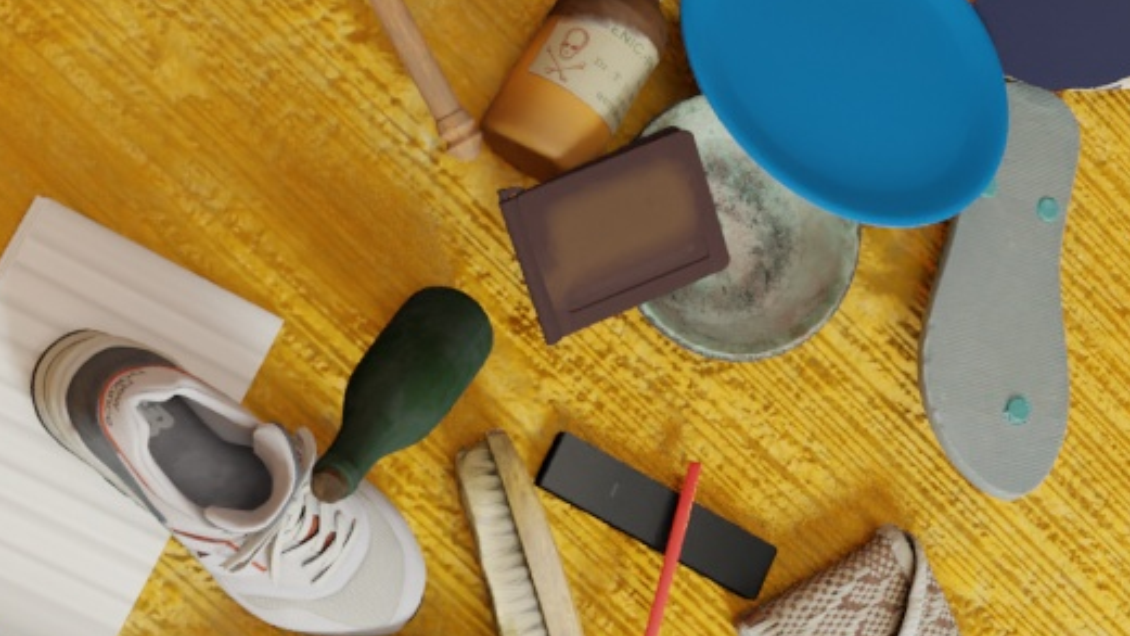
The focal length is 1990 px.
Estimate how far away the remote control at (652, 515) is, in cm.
114.2
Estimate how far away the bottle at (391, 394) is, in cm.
101.8
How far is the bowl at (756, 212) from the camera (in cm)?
116.2
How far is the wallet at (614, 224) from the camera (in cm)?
109.3
